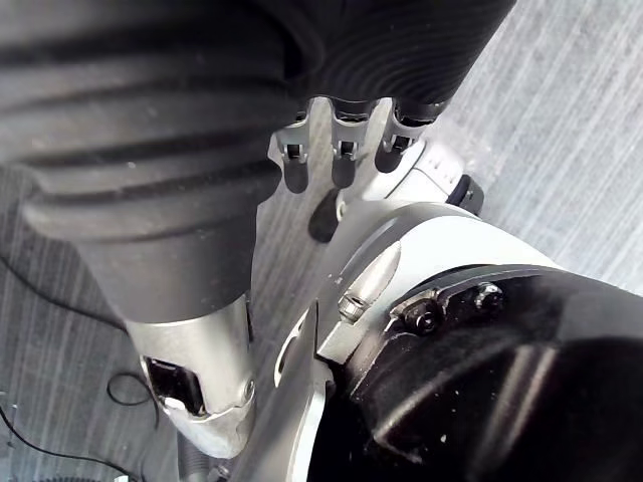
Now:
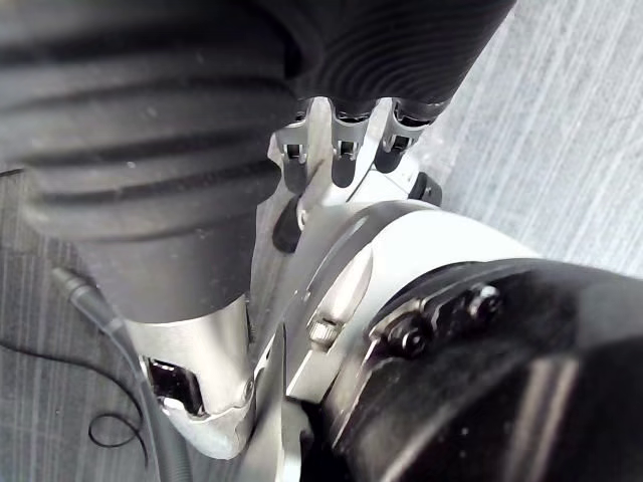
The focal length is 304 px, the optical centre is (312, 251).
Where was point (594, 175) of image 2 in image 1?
[640, 202]
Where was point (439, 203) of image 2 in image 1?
[478, 210]
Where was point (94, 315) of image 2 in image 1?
hidden
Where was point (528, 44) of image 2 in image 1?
[591, 61]
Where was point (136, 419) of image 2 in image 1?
hidden
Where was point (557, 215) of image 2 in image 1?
[597, 238]
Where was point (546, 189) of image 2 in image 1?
[589, 210]
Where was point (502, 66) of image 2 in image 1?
[562, 80]
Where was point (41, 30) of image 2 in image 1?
on the gripper
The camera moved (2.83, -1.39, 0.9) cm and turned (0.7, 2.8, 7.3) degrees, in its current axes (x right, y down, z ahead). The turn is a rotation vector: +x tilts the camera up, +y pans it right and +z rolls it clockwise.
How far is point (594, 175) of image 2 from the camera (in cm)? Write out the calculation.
Same point in image 1: (640, 202)
Lens distortion: too large to triangulate
Depth ≈ 55.6 cm
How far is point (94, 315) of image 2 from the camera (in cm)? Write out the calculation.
Same point in image 1: hidden, so can't triangulate
Depth ≈ 51.8 cm
